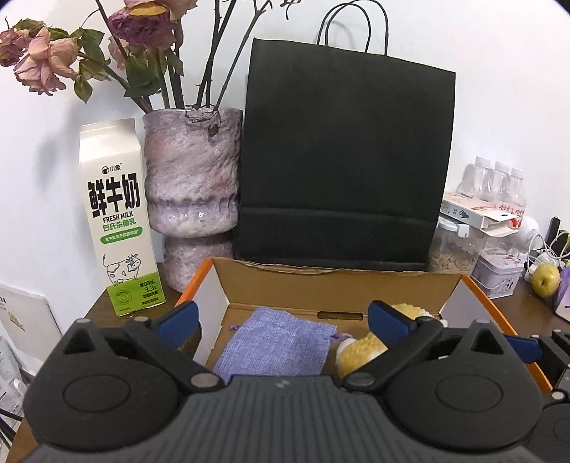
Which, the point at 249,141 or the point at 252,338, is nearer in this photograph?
the point at 252,338

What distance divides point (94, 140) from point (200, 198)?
0.141 meters

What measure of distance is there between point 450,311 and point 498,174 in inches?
12.18

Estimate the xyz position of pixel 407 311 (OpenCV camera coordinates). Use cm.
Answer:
(10.6, 6.3, 20.5)

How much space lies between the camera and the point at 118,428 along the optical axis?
35 millimetres

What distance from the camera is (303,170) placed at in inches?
11.29

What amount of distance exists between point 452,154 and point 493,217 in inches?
6.53

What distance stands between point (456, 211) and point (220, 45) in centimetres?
41.7

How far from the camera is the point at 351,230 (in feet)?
1.025

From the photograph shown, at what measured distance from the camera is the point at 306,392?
0.181 ft

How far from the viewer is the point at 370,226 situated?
1.018 ft

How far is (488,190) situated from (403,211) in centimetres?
27.2

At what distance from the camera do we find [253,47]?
0.234m

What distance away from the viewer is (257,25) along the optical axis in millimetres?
298

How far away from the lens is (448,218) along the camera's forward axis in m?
0.325

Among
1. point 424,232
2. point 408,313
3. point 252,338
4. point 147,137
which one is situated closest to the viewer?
point 408,313

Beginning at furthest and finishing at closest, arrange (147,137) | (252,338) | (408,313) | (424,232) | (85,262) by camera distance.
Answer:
1. (85,262)
2. (424,232)
3. (147,137)
4. (252,338)
5. (408,313)

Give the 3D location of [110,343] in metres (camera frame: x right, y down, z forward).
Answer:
(-0.064, 0.039, 0.077)

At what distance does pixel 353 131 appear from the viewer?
0.270m

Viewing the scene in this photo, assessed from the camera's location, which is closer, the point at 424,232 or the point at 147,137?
the point at 147,137

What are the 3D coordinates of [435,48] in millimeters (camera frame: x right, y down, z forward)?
(257, -320, 308)

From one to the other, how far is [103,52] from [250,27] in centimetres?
20.5

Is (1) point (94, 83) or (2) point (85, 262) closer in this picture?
(1) point (94, 83)
